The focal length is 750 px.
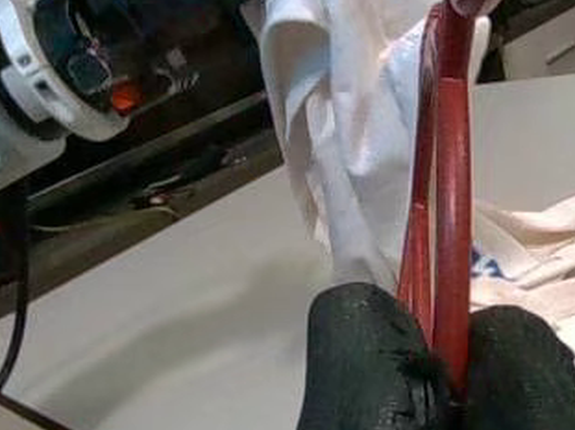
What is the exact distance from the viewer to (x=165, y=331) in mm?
533

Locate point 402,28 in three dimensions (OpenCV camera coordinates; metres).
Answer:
(0.051, -0.081, 0.329)

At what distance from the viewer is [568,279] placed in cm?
37.1

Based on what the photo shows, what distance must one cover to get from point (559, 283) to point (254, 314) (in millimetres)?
217

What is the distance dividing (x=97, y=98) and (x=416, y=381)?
31.0 cm

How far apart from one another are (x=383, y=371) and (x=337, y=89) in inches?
10.19

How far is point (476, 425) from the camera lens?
6.8 centimetres

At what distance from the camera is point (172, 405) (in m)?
0.424

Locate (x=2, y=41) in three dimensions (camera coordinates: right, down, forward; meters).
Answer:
(-0.122, -0.074, 0.346)

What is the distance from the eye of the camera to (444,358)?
78 mm

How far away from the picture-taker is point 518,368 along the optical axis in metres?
0.073

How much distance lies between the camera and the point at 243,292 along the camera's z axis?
55.3cm

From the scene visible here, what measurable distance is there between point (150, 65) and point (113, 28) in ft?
0.077

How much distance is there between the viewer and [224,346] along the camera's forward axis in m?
0.478

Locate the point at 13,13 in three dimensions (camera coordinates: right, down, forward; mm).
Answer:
(-113, -83, 333)

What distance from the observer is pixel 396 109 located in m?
0.319
